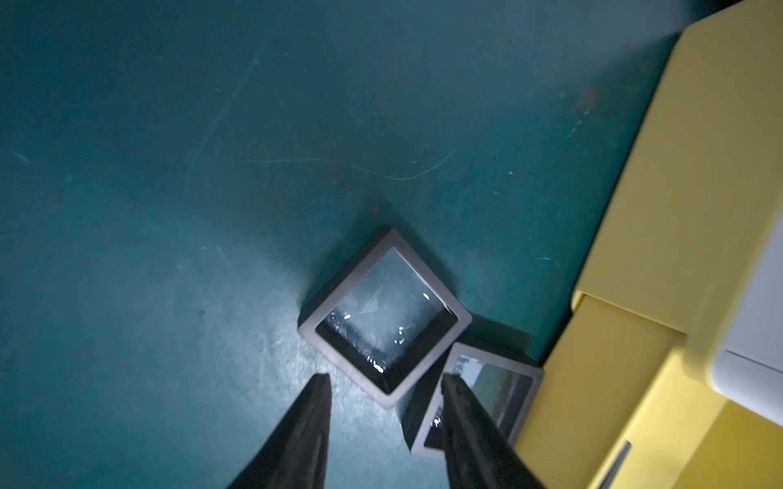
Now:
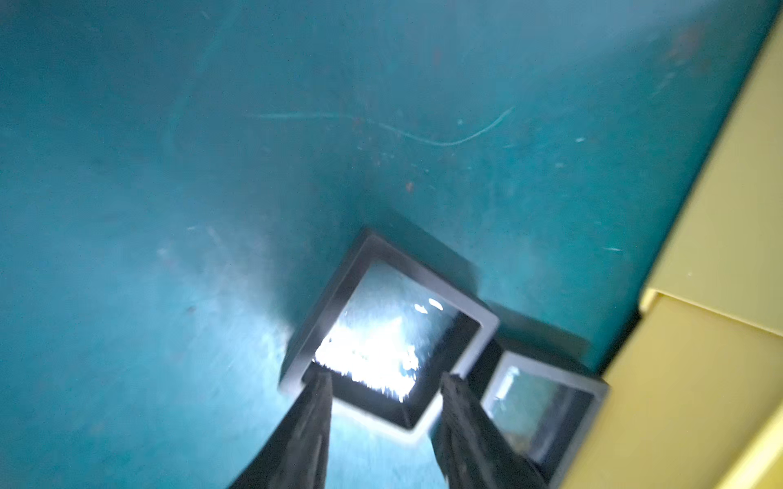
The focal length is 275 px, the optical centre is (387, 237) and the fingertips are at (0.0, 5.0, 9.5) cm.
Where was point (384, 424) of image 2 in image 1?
[368, 384]
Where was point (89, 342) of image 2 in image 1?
[116, 341]
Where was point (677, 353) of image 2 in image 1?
[593, 341]
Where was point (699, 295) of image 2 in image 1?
[610, 294]
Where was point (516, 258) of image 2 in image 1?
[466, 267]
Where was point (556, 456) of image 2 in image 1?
[505, 433]
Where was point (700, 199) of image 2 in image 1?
[611, 217]
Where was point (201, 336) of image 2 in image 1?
[209, 334]
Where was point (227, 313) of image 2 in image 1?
[230, 315]
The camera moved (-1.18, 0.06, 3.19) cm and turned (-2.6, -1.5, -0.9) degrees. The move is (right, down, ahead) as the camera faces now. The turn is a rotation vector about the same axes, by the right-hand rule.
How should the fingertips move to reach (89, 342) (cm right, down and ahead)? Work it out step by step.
Match in image 1: (116, 341)
Lens distortion: small
With the camera's turn undone = (116, 341) rotated by (2.6, 1.5, 0.9) degrees = (132, 321)
Shift in x = 132 - 89 = 43 px
Pixels from centre = 132 - 387 = -255 px
Depth = (focal length * move right - pixels from centre * move ahead) / shift = (275 * (-1.18) - (-255) * 3.19) / 43 = (-324.5 - (-813.45)) / 43 = 488.95 / 43 = 11.4 cm
Right of the camera: about -12.5 cm
Down from the camera: about 4.1 cm
Offset = (right, down, depth) - fingertips = (-12.5, 4.1, 11.4) - (0.0, 5.0, 9.5) = (-12.5, -0.9, 1.9) cm
Is that point where the fingertips would close? no
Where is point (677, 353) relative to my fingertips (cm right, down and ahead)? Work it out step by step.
Match in image 1: (593, 341)
Lens distortion: small
With the camera's turn undone = (593, 341) rotated by (2.6, 1.5, 0.9) degrees = (599, 332)
Shift in x = 599 - 677 = -78 px
Pixels from centre = 599 - 387 = 212 px
Depth = (focal length * move right - pixels from centre * move ahead) / shift = (275 * (-1.18) - 212 * 3.19) / (-78) = (-324.5 - 676.28) / (-78) = -1000.78 / (-78) = 12.8 cm
Right of the camera: about 13.6 cm
Down from the camera: about 5.1 cm
Offset = (right, down, depth) - fingertips = (13.6, 5.1, 12.8) - (0.0, 5.0, 9.5) = (13.6, 0.1, 3.3) cm
Is that point where the fingertips would close? no
